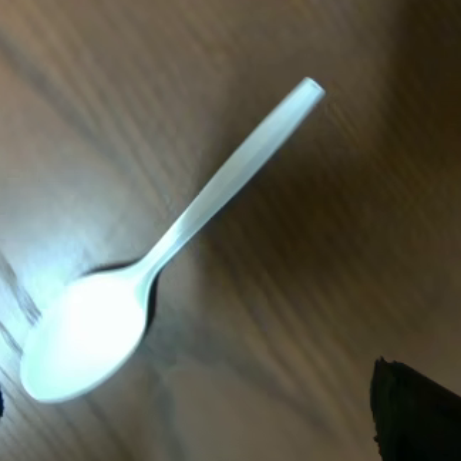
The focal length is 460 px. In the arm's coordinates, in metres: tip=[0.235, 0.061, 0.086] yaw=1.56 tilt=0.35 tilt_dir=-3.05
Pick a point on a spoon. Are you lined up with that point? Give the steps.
Spoon: at (86, 336)
Going straight down, the gripper lands at: (186, 280)
Offset right in the image ≈ -0.044 m
Offset up in the image ≈ -0.026 m
Image right, in the arm's axes = (cos(yaw), sin(yaw)) = (cos(1.56), sin(1.56)) = (0.011, 1.000)
Image up, in the arm's axes = (-sin(yaw), cos(yaw)) = (-1.000, 0.011)
Move = offset right · image right + offset up · image up = -0.044 · (0.011, 1.000) + (-0.026) · (-1.000, 0.011) = (0.026, -0.044) m
Target = tip + move = (0.235, 0.061) + (0.026, -0.044) = (0.261, 0.017) m
Distance to move = √(0.026² + (-0.044)²) = 0.051 m
Lined up (within 0.02 m)? 0.051 ≥ 0.02, so no
